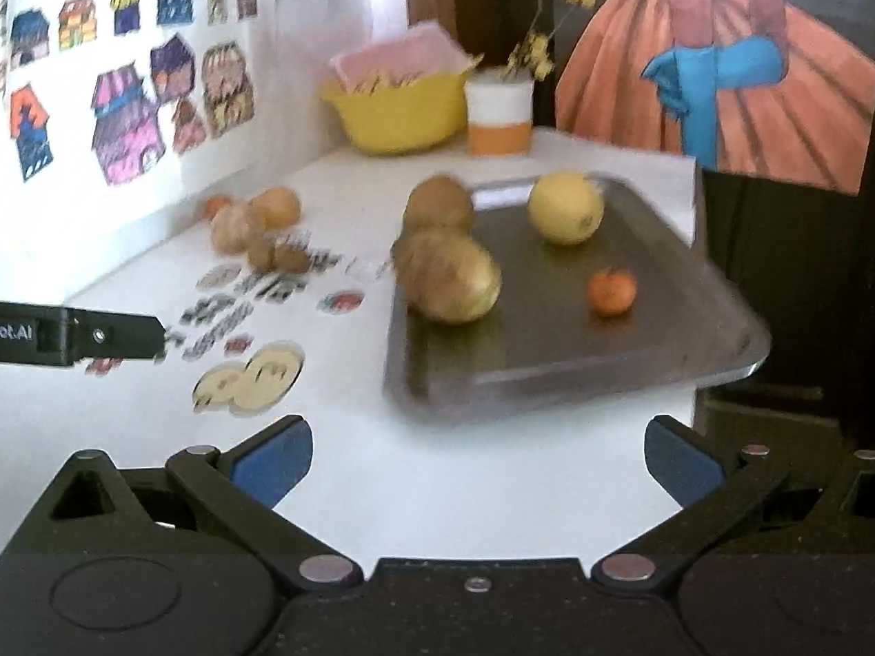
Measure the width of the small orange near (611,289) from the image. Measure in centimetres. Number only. 3.0
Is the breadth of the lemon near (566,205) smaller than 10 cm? Yes.
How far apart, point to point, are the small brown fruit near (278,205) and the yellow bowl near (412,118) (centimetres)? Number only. 22.3
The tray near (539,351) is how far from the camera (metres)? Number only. 0.290
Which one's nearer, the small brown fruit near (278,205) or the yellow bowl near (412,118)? small brown fruit
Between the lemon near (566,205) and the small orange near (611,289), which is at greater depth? lemon
